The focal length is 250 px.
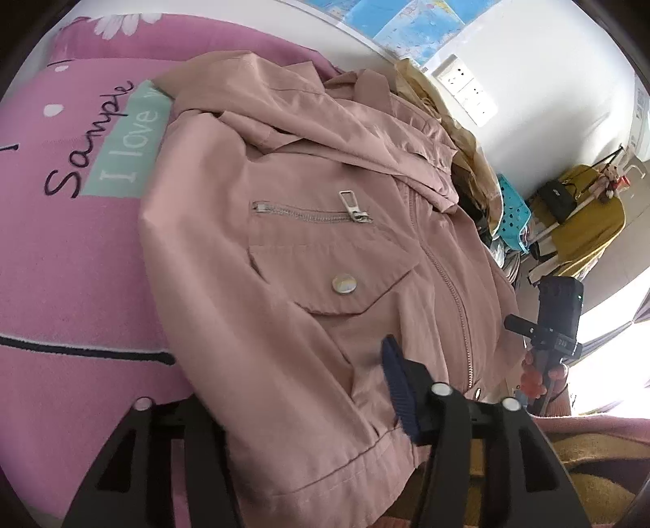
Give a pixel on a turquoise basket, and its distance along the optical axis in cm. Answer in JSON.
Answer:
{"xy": [514, 211], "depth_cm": 72.1}

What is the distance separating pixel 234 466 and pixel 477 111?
2.645 ft

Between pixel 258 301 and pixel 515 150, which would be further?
pixel 515 150

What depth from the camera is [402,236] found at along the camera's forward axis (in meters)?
0.198

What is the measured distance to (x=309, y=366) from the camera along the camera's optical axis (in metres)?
0.096

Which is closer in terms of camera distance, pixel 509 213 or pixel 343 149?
pixel 343 149

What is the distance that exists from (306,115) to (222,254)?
0.152 m

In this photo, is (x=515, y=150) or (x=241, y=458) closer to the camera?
(x=241, y=458)

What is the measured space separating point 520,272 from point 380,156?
145.2cm

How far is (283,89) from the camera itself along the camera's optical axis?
0.580 feet

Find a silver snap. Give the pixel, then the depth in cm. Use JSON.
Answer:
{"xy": [343, 283], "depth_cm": 15.1}

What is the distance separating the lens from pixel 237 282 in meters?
0.100

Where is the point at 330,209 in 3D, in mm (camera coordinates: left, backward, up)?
(-4, -182, 52)

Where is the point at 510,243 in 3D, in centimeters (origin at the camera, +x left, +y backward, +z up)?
(-72.7, -78.9, 13.9)

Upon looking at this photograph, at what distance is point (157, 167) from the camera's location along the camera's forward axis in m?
0.094

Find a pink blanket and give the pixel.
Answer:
(61, 264)

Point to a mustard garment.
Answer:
(589, 219)

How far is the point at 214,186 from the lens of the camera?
0.409 feet

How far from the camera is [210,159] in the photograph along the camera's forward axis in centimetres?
12.5

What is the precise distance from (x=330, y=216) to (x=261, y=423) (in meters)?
0.144

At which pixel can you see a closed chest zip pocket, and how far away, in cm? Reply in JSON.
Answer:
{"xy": [309, 213], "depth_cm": 16.9}

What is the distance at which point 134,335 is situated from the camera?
86 mm
